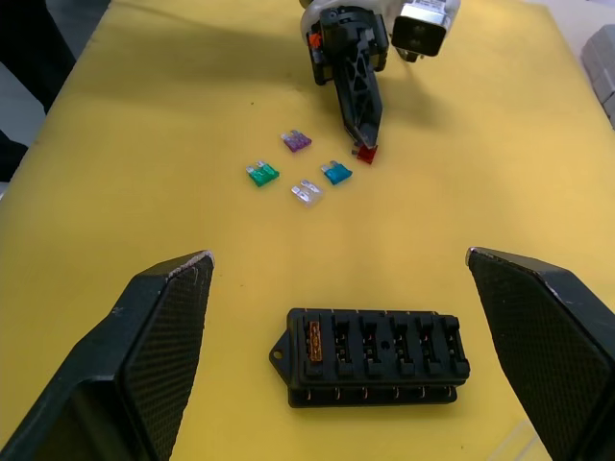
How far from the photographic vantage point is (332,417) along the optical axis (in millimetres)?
190

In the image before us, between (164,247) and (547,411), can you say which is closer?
(547,411)

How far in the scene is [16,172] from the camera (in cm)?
22.6

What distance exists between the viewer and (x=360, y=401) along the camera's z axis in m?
0.187

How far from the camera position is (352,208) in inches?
10.28

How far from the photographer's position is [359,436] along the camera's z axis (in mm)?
188

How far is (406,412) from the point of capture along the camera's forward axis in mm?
198

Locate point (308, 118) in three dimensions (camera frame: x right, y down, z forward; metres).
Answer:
(0.001, -0.085, 0.297)

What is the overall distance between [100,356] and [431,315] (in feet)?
0.585

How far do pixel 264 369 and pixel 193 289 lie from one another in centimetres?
12.3

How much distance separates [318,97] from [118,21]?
17.6 cm

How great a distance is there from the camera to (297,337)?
18.8cm

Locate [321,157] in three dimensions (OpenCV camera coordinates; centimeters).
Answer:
(1.1, -5.2, 28.0)

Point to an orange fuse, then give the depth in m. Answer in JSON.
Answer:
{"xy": [312, 341], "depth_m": 0.185}

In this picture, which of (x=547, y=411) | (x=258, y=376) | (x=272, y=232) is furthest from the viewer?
(x=272, y=232)

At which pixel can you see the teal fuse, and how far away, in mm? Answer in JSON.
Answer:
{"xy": [335, 172], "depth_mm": 273}

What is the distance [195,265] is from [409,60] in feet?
1.128

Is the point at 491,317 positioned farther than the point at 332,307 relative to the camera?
No

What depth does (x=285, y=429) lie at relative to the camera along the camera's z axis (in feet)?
0.600
